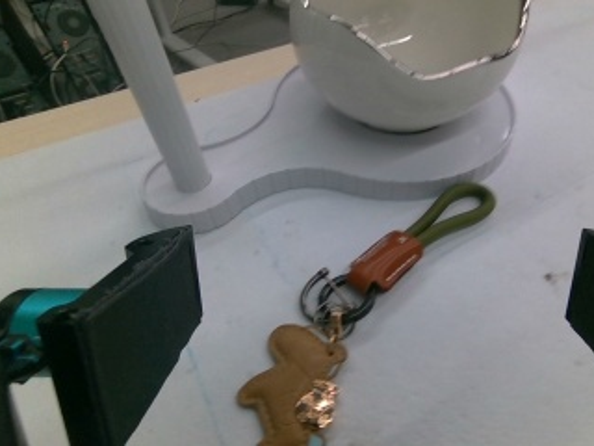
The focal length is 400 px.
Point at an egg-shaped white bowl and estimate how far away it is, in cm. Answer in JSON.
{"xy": [355, 41], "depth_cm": 19.2}
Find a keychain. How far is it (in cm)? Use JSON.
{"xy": [290, 393], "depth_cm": 16.5}
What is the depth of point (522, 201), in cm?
23.9
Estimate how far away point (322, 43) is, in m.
0.206
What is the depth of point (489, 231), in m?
0.225
